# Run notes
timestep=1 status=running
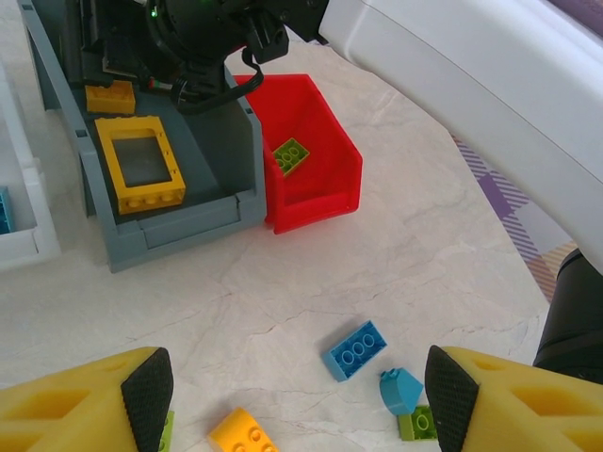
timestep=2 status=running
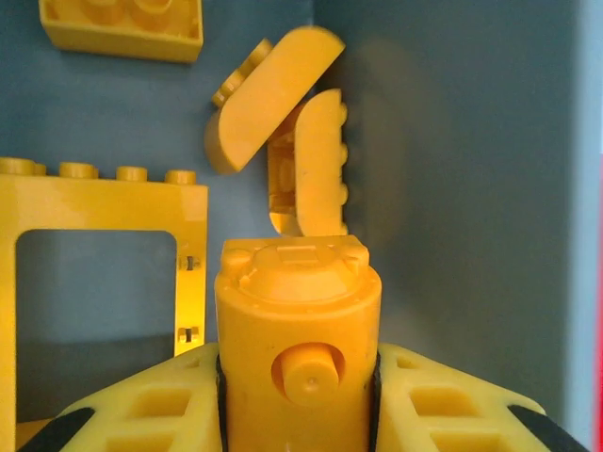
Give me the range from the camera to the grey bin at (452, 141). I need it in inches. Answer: 4.0
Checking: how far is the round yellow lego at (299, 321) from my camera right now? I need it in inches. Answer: 2.5
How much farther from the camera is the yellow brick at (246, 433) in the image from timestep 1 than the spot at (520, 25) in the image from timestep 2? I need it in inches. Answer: 8.0
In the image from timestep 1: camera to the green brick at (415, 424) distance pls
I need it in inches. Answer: 14.1
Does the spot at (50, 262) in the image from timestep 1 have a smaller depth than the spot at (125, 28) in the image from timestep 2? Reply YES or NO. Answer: NO
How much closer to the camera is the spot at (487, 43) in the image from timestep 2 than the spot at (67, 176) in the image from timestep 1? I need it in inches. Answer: 11.0
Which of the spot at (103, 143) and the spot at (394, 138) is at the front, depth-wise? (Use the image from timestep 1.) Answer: spot at (103, 143)
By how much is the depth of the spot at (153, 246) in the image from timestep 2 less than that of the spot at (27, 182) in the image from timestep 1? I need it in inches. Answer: 5.1
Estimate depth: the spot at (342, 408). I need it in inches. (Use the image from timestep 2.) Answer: 2.7
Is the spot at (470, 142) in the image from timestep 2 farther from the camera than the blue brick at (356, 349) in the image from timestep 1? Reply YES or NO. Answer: NO
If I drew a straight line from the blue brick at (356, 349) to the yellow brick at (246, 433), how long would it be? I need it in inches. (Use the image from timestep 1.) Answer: 5.7
